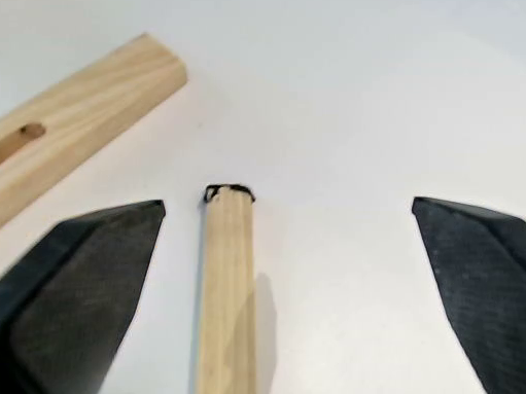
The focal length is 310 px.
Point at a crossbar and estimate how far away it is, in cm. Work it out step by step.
Pixel: (225, 316)
Edge pixels: (199, 306), (255, 306)
Size in pixels = 255 - 199 = 56 px
Actual size ~ 2.5 cm
Depth = focal length * actual size / size in pixels = 310 * 2.5 / 56 = 13.8 cm
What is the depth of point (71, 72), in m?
0.195
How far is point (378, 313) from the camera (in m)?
0.163
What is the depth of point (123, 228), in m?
0.076
